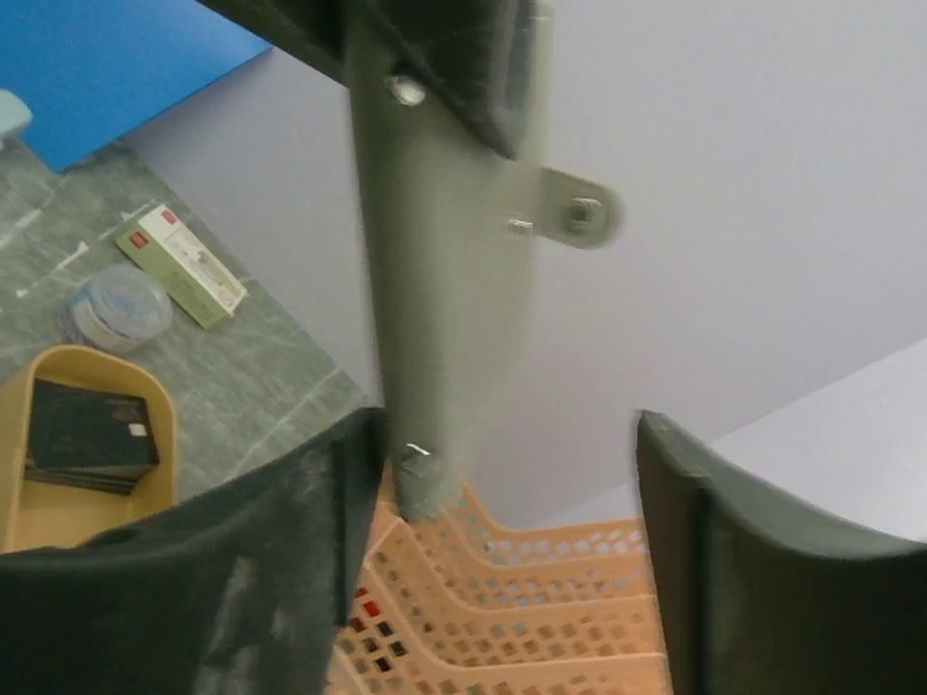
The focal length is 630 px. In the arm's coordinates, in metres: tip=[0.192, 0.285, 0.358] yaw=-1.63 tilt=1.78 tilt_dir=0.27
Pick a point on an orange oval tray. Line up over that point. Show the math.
Orange oval tray: pixel (2, 464)
Going straight down, the gripper lands: left of the image
Gap right in the image ≈ -0.048 m, ignoring height (the point only appears right of the landing spot because of the viewpoint)
Gap up in the image ≈ 0.161 m
Image right, in the arm's axes = (cos(yaw), sin(yaw)) = (cos(-1.63), sin(-1.63)) = (-0.059, -0.998)
Image up, in the arm's axes = (-sin(yaw), cos(yaw)) = (0.998, -0.059)
Move = gap right · image right + gap up · image up = -0.048 · (-0.059, -0.998) + 0.161 · (0.998, -0.059) = (0.164, 0.038) m
New position = tip + move = (0.192, 0.285) + (0.164, 0.038) = (0.356, 0.323) m
Length of the move = √(0.164² + 0.038²) = 0.168 m
Lined up already (within 0.02 m)? 0.168 ≥ 0.02, so no
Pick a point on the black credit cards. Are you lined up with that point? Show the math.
Black credit cards: pixel (89, 435)
Going straight down, the gripper lands: left of the image
Gap right in the image ≈ -0.028 m, ignoring height (the point only appears right of the landing spot because of the viewpoint)
Gap up in the image ≈ 0.213 m
Image right, in the arm's axes = (cos(yaw), sin(yaw)) = (cos(-1.63), sin(-1.63)) = (-0.059, -0.998)
Image up, in the arm's axes = (-sin(yaw), cos(yaw)) = (0.998, -0.059)
Move = gap right · image right + gap up · image up = -0.028 · (-0.059, -0.998) + 0.213 · (0.998, -0.059) = (0.214, 0.015) m
New position = tip + move = (0.192, 0.285) + (0.214, 0.015) = (0.406, 0.300) m
Length of the move = √(0.214² + 0.015²) = 0.215 m
Lined up (within 0.02 m)? 0.215 ≥ 0.02, so no
